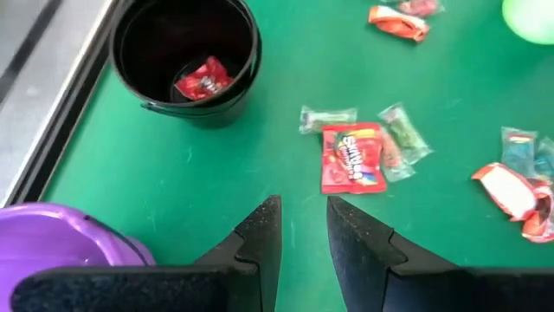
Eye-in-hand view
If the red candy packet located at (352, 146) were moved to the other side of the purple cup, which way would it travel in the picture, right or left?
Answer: left
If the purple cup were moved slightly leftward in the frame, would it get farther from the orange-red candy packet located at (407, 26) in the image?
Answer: yes
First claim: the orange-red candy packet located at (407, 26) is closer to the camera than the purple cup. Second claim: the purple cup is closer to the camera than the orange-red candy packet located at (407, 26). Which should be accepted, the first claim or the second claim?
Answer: the second claim
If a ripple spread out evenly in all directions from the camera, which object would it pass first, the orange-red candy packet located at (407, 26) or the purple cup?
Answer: the purple cup
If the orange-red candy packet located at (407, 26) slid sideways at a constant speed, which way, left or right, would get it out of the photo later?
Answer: left
